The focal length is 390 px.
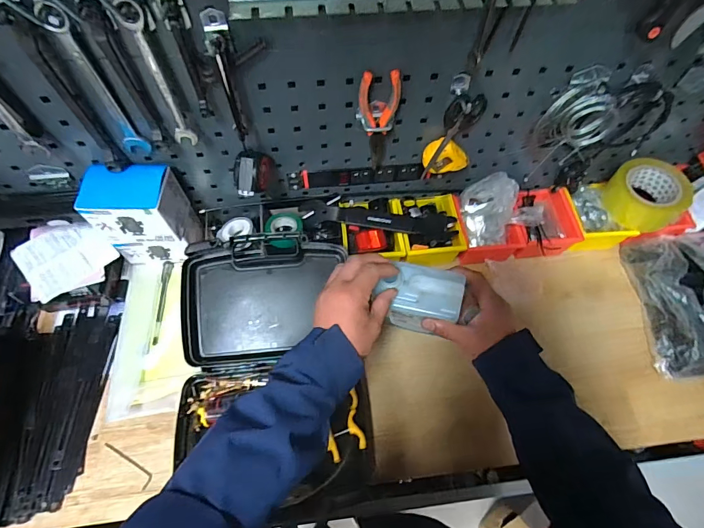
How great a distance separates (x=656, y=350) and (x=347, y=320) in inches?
22.39

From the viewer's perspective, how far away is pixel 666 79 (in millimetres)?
569

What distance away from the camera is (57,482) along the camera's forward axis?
559mm

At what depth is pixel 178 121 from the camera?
514 mm

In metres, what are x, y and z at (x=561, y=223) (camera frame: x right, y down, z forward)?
(0.387, -0.075, 0.731)

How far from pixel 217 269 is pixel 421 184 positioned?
0.391 meters

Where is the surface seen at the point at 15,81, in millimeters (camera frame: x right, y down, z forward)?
(-395, -215, 464)

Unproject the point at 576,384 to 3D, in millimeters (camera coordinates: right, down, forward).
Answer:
(376, 202, 661)

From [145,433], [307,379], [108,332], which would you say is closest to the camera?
[307,379]

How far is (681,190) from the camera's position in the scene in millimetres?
663

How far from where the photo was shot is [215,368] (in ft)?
2.016

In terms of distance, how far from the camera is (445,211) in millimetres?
746

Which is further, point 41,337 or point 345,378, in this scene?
point 41,337

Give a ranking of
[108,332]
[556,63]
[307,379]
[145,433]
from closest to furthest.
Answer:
[307,379] < [556,63] < [145,433] < [108,332]

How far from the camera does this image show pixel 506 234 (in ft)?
2.291

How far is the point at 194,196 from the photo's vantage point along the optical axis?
2.226 ft

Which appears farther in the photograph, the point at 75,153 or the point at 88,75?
the point at 75,153

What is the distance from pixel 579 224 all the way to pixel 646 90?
226 mm

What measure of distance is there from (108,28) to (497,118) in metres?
0.515

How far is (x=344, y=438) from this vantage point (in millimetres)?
567

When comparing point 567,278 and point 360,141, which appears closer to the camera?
point 360,141

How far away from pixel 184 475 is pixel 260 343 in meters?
0.301

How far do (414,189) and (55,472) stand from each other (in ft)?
2.349
